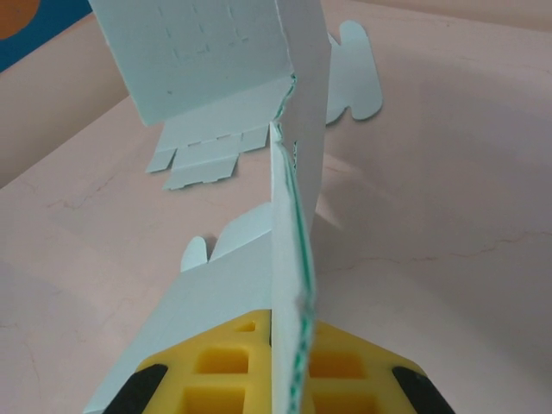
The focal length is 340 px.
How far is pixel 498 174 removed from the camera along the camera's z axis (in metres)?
0.295

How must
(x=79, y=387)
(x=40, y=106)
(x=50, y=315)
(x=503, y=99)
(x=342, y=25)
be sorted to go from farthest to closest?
1. (x=40, y=106)
2. (x=342, y=25)
3. (x=50, y=315)
4. (x=503, y=99)
5. (x=79, y=387)

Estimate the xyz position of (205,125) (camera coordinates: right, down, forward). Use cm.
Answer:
(-9.9, -11.7, 48.8)

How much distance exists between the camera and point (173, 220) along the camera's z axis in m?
0.397

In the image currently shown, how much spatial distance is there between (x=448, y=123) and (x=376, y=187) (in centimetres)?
10.5

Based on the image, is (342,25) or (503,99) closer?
(503,99)

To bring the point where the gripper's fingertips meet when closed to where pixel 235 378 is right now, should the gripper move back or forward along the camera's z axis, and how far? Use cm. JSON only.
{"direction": "back", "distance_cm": 3.5}

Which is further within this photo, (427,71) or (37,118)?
(37,118)

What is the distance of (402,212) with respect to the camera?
305mm

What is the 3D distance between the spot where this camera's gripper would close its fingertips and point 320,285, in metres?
0.204

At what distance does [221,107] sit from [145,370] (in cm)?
47.8

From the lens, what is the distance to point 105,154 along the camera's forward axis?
0.536 metres

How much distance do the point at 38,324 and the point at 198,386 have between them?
41.5 cm

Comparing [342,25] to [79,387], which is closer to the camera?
[79,387]

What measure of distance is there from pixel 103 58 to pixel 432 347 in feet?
2.266

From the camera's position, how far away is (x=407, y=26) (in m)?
0.468

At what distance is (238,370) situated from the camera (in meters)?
0.071

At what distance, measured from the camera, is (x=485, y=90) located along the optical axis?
1.165ft

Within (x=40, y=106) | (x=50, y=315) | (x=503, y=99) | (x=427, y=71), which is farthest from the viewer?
(x=40, y=106)

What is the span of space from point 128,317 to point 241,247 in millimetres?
136

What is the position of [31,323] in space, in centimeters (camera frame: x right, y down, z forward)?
(-27.3, 13.1, 37.7)

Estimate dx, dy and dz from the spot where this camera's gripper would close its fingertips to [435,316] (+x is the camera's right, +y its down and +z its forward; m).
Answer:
(0.117, 0.047, 0.153)

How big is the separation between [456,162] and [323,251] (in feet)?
0.494

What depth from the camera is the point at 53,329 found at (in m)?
0.361

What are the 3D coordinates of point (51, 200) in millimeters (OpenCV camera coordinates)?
(-339, -10, 511)

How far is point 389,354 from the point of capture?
68mm

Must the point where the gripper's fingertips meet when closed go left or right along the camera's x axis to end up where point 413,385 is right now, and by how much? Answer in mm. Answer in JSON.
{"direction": "right", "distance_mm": 22}
